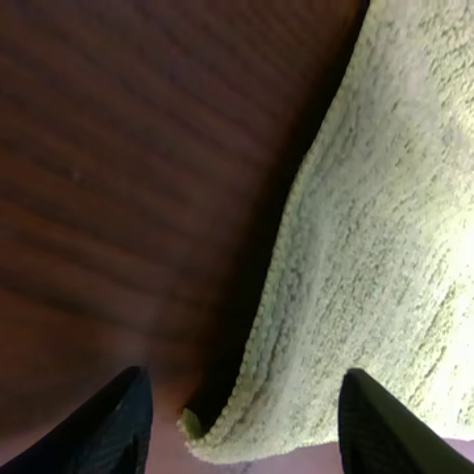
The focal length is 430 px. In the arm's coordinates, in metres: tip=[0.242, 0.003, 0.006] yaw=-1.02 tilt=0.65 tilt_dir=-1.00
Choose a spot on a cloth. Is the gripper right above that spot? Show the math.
Cloth: at (464, 225)
Going straight down, the gripper lands at: (187, 339)
Gap right in the picture ≈ 0.123 m
Gap up in the picture ≈ 0.005 m
Picture right, in the arm's axes = (cos(yaw), sin(yaw)) = (cos(-1.02), sin(-1.02)) = (0.523, -0.852)
Picture up, in the arm's axes = (-sin(yaw), cos(yaw)) = (0.852, 0.523)
Move = gap right · picture right + gap up · picture up = 0.123 · (0.523, -0.852) + 0.005 · (0.852, 0.523) = (0.069, -0.102) m
Goal = tip + move = (0.242, 0.003) + (0.069, -0.102) = (0.311, -0.099) m
Distance to move = √(0.069² + (-0.102)²) = 0.123 m
Lined up (within 0.02 m)? 0.123 ≥ 0.02, so no
